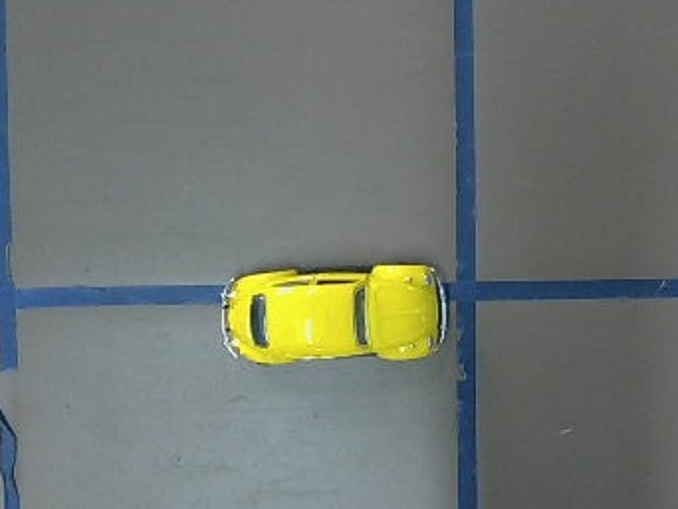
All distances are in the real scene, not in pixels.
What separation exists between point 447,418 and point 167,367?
149 millimetres

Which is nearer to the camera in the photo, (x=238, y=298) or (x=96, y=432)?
(x=238, y=298)

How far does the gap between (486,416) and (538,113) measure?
160 millimetres

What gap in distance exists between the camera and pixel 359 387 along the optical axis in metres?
0.483

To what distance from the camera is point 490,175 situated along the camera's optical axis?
0.472 meters

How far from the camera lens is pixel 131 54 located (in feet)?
1.597

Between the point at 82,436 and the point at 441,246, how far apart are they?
21.4cm

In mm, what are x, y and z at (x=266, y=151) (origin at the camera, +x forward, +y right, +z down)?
(483, -37, -54)

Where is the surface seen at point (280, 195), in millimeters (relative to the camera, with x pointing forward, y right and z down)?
(483, -30, -31)

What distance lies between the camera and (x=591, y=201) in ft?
1.535

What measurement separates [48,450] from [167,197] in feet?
0.488

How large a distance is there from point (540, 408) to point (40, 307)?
0.267 meters

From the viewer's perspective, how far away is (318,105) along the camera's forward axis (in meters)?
0.479

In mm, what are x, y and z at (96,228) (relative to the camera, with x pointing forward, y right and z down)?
(492, -126, -13)

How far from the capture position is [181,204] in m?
0.488

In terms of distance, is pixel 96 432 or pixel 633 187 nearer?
pixel 633 187

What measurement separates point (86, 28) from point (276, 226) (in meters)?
0.142

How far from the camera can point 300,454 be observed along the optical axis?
19.15 inches

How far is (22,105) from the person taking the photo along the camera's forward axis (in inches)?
19.40

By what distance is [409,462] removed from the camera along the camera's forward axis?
0.481m
